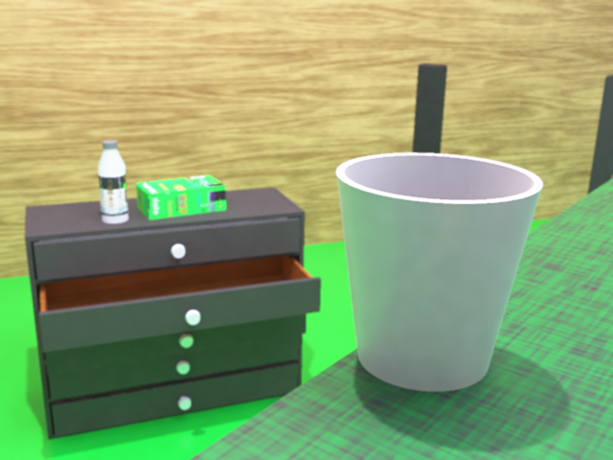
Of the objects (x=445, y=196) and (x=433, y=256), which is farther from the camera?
(x=445, y=196)

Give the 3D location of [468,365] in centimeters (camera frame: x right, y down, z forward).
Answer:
(6.8, 5.7, 28.9)

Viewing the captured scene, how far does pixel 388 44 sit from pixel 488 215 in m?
2.432

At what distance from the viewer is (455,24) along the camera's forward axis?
8.693ft

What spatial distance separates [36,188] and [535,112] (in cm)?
199.6

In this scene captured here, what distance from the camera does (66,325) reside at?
4.209 ft

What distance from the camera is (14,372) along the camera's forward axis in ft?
5.774

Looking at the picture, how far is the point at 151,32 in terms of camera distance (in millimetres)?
2265

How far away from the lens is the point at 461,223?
10.06 inches

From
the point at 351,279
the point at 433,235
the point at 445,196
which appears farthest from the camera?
the point at 445,196

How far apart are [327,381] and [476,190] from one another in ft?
0.371

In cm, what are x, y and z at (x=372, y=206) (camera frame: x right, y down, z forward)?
(2.5, -0.9, 26.6)

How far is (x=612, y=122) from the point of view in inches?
77.45

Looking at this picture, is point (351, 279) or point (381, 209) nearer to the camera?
point (381, 209)

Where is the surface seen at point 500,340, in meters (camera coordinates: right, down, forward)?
(0.095, 0.054, 0.336)

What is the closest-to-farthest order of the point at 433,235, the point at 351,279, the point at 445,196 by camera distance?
the point at 433,235 → the point at 351,279 → the point at 445,196

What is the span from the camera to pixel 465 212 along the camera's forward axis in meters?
0.253

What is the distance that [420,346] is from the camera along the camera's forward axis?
0.281m

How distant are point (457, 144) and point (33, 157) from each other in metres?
1.617

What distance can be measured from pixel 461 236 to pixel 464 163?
0.252 ft

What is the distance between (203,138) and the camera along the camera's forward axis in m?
2.435

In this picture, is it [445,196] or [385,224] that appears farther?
[445,196]

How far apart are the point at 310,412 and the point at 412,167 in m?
0.127
